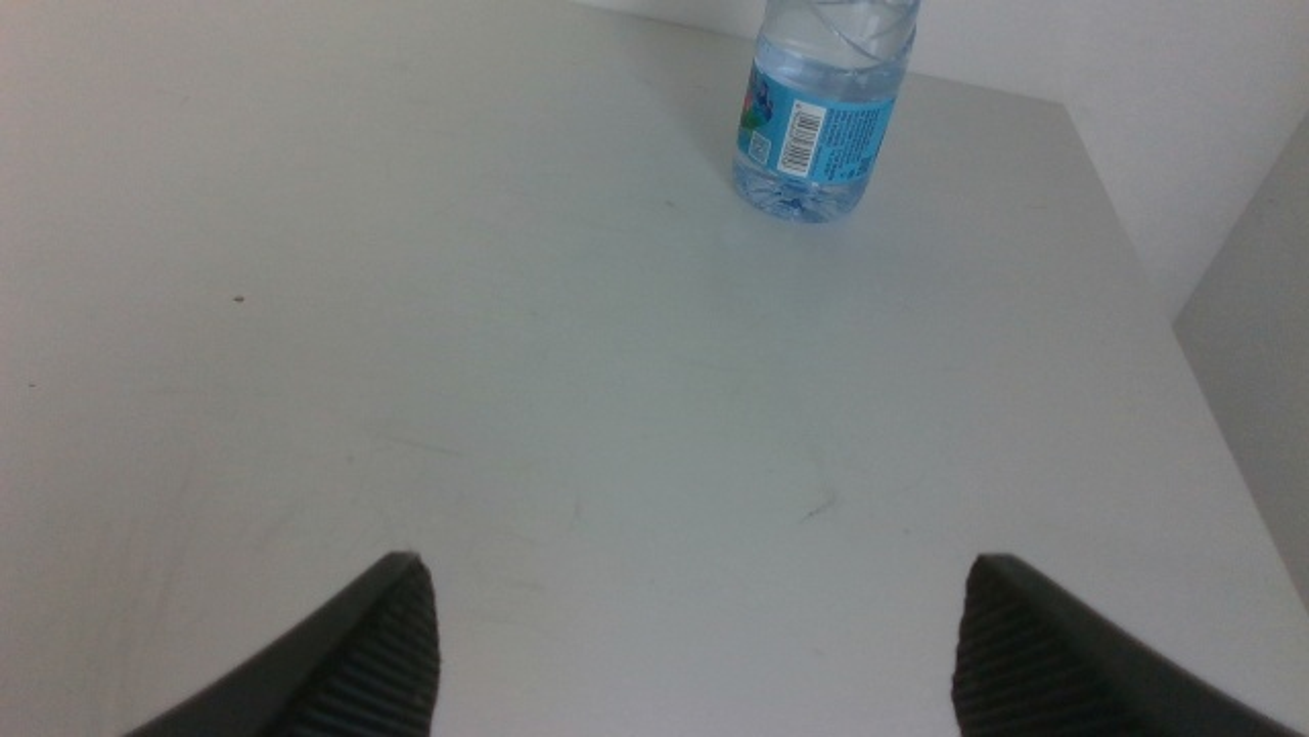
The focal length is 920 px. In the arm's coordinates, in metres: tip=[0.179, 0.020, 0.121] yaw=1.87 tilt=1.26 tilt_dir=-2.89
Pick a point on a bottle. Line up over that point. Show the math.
Bottle: pixel (833, 44)
Going straight down, the gripper lands: below the image
Error right in the image ≈ 0.069 m
Error up in the image ≈ 0.304 m
Image right, in the arm's axes = (cos(yaw), sin(yaw)) = (cos(1.87), sin(1.87)) = (-0.295, 0.956)
Image up, in the arm's axes = (-sin(yaw), cos(yaw)) = (-0.956, -0.295)
Move = error right · image right + error up · image up = 0.069 · (-0.295, 0.956) + 0.304 · (-0.956, -0.295) = (-0.311, -0.024) m
Goal = tip + move = (0.179, 0.020) + (-0.311, -0.024) = (-0.132, -0.004) m
Distance to move = √((-0.311)² + (-0.024)²) = 0.312 m
Already lined up (within 0.02 m)? 0.312 ≥ 0.02, so no
